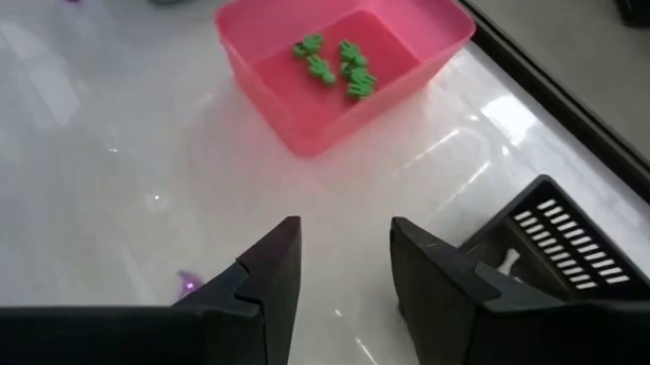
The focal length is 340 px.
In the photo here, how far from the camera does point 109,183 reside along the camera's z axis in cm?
26.2

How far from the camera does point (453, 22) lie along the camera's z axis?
29.5cm

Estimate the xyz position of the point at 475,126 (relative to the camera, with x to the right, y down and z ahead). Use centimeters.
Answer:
(14.4, -5.4, 33.0)

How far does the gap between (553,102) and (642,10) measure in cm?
195.9

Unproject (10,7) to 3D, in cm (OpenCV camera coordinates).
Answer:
(-28.8, -15.9, 30.6)

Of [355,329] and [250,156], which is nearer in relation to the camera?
[355,329]

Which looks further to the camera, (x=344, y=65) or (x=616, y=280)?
(x=344, y=65)

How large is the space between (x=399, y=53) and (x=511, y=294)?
1.059 ft

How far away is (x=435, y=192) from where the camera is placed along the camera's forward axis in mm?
298

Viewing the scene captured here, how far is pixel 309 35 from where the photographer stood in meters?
0.337

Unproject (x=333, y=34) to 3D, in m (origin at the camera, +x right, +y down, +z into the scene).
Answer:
(0.009, -0.149, 0.342)

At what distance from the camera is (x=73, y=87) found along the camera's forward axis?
0.286 meters

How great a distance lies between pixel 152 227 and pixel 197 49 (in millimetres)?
171

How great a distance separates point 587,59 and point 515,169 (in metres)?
1.725

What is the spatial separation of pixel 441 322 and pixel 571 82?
1851 millimetres

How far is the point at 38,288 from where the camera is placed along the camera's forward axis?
23.0cm

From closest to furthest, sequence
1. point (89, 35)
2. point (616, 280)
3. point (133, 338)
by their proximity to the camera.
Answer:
1. point (133, 338)
2. point (616, 280)
3. point (89, 35)

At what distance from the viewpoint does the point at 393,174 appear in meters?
0.299

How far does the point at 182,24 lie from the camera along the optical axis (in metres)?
0.325

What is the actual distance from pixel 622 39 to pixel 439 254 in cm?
224.2

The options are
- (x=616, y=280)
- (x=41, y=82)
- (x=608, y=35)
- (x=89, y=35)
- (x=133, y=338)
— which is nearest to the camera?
(x=133, y=338)

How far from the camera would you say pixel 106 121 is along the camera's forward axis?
27.9cm

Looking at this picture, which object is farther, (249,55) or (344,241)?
(249,55)
